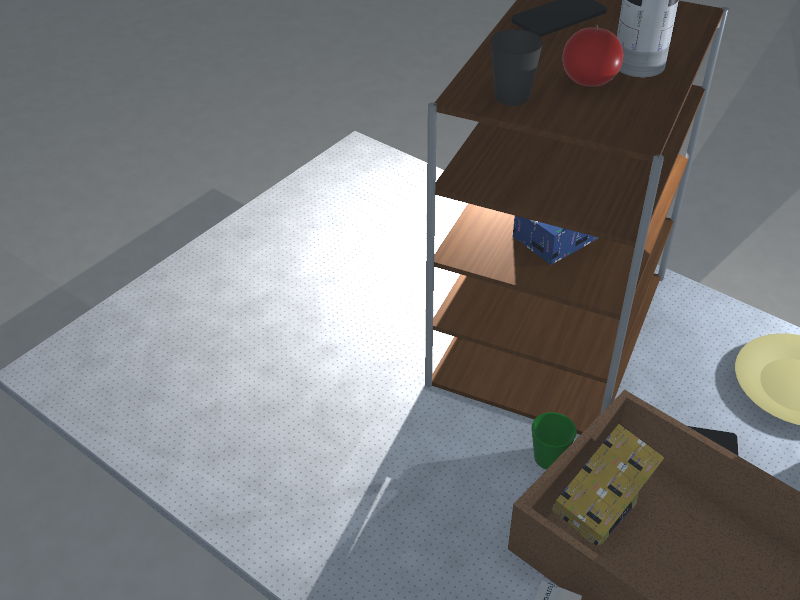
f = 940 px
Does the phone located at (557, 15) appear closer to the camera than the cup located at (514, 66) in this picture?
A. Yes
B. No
B
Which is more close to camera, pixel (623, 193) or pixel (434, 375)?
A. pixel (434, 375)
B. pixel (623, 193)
B
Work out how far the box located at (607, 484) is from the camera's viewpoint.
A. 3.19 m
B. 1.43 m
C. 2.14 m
B
